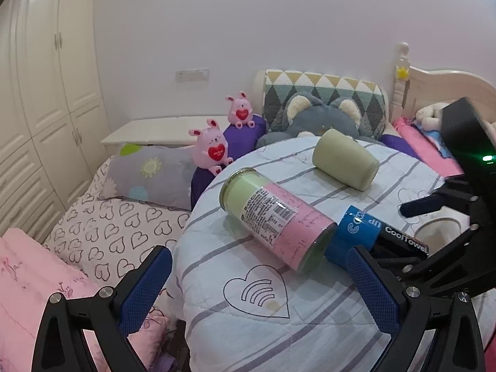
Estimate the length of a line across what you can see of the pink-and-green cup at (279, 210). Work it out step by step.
Real span ≈ 6.1 cm
Edge pixels: (259, 241), (291, 193)
Span in the image = √((291 - 259)² + (241 - 193)²) = 58 px
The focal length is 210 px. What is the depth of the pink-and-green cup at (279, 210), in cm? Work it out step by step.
Depth = focal length × real span / span in the image = 210 × 6.1 / 58 = 22.1 cm
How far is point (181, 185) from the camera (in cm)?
89.0
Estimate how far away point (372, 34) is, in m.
0.832
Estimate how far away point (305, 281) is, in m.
0.205
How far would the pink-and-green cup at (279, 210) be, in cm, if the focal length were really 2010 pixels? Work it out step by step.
Depth = focal length × real span / span in the image = 2010 × 6.1 / 58 = 211.4 cm
